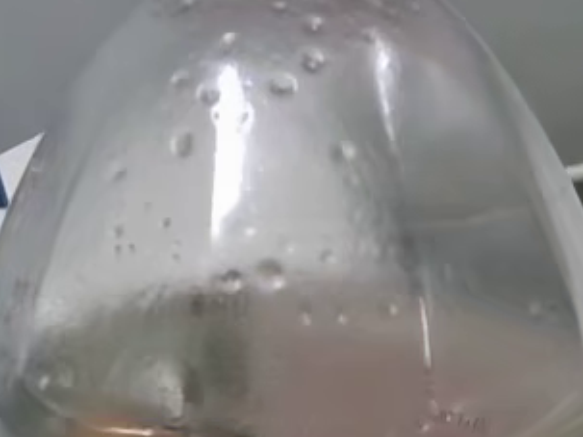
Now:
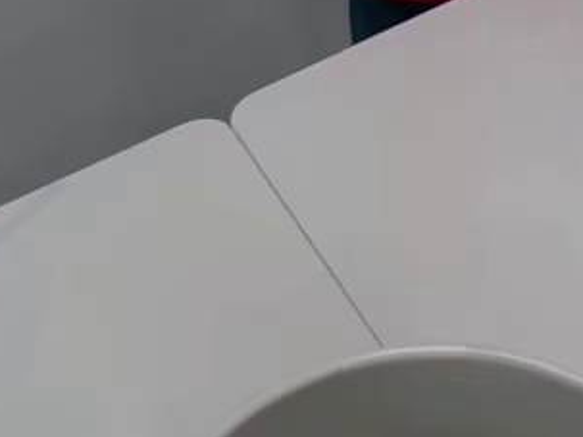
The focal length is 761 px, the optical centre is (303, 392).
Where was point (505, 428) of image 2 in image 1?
[557, 8]
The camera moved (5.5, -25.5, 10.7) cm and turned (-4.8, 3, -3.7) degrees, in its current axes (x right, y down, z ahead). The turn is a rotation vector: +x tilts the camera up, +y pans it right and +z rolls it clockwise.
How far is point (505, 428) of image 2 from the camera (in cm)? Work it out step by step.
Match in image 1: (557, 8)
Lens distortion: too large to triangulate
Depth ~ 30.1 cm
